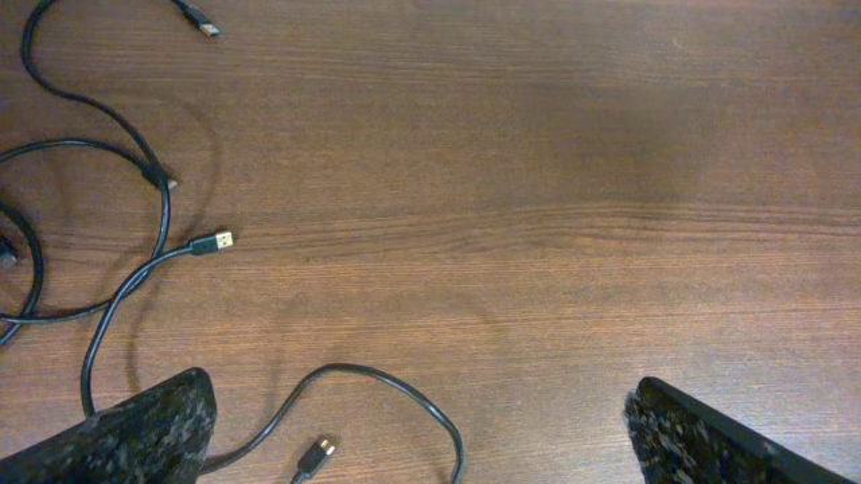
Operator: I need to line up with the small plug at (207, 244). How far sideways?
Robot: Left by 0.180 m
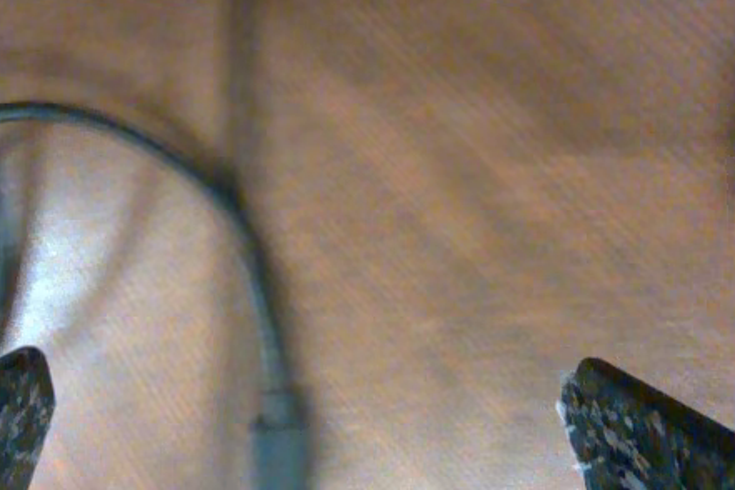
Operator: I need to line up with the plug at (280, 430). How far sideways?
Robot: Left by 0.011 m
